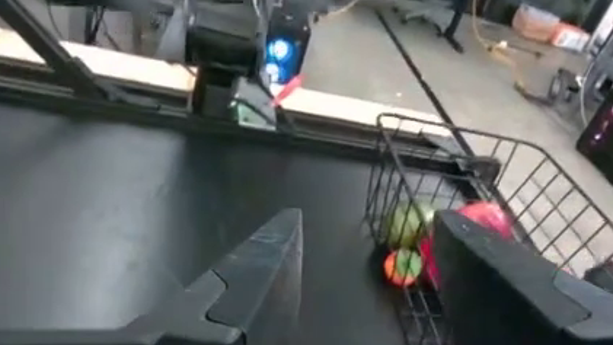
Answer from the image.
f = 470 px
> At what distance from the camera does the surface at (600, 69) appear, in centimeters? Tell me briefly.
The depth of the surface at (600, 69) is 330.1 centimeters.
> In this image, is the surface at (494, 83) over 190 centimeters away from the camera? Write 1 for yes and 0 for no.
1
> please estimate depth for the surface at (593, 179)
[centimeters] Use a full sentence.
The range from the camera to the surface at (593, 179) is 282.3 centimeters.
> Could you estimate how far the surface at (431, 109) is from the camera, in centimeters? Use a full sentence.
In this image, the depth of the surface at (431, 109) is roughly 291.8 centimeters.
